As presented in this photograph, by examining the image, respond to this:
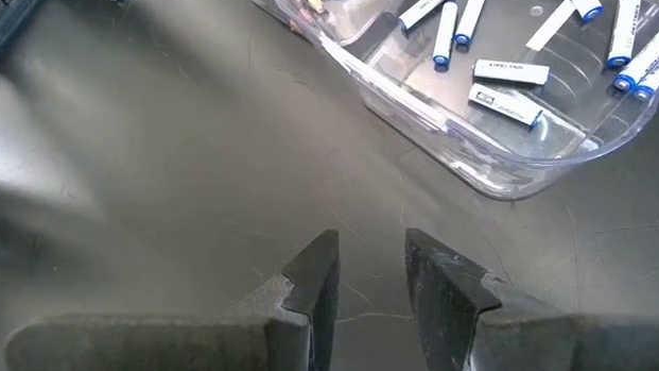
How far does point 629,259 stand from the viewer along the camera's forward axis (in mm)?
175

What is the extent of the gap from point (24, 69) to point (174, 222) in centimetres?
35.2

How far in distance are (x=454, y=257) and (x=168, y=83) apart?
34.0cm

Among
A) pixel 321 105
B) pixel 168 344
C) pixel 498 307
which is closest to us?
pixel 168 344

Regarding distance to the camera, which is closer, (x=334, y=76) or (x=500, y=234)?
(x=500, y=234)

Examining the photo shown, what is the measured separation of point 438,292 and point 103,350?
0.063m

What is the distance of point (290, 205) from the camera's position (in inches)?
10.13

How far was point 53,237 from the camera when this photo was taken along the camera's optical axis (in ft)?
1.138

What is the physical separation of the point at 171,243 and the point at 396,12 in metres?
0.259

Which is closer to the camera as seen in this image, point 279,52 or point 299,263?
point 299,263

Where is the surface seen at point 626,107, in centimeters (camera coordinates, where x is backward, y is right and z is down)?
(-19.0, 16.9, -4.4)

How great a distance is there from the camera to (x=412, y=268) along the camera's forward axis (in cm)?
9.7

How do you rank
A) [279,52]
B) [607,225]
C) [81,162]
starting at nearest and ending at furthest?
[607,225]
[279,52]
[81,162]

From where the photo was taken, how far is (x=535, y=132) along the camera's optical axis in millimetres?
204

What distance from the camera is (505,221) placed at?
20.1 centimetres

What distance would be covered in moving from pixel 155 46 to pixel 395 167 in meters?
0.294

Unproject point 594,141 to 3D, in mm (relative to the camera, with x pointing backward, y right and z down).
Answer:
(-192, 151, -25)

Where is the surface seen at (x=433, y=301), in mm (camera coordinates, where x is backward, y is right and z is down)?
(-81, 25, 27)

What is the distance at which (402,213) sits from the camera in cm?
22.5

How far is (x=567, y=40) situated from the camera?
0.210 m

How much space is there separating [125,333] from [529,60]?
9.93 inches

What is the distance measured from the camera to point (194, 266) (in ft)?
0.904

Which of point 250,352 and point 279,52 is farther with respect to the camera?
point 279,52
